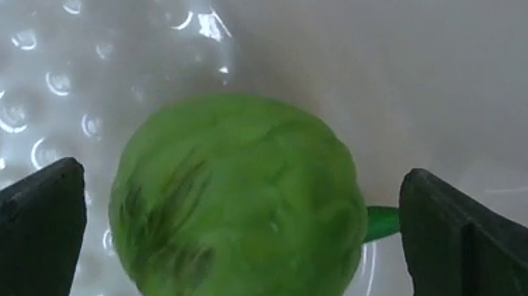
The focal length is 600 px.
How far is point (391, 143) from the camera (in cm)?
21.2
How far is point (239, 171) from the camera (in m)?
0.137
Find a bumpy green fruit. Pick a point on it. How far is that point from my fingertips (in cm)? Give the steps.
Where the fingertips would meet: pixel (241, 176), depth ~ 14.9 cm
Bumpy green fruit: pixel (235, 198), depth ~ 13.4 cm
Forward = object depth - fingertip depth = 13.4 - 14.9 = -1.5 cm
Right of the fingertips ~ -0.1 cm
Down from the fingertips ~ 0.3 cm
Distance = sqrt(forward**2 + right**2 + down**2) = sqrt((-1.5)**2 + (-0.1)**2 + 0.3**2) = 1.5 cm
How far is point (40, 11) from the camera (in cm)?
18.6
